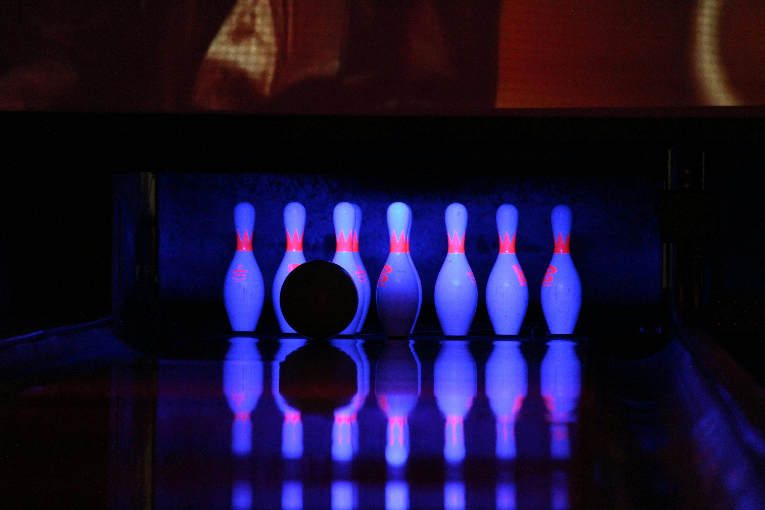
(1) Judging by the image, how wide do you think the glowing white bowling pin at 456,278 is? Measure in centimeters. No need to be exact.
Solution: 11 cm
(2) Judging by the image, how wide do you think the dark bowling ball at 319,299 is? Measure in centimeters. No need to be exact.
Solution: 21 cm
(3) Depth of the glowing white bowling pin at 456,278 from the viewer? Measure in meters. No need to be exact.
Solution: 3.33 m
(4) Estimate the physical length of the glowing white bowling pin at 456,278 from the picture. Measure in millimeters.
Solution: 391 mm
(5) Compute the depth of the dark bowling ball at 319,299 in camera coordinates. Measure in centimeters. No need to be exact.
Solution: 303 cm
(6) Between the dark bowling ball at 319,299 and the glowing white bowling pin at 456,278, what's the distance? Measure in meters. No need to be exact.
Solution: 0.50 m
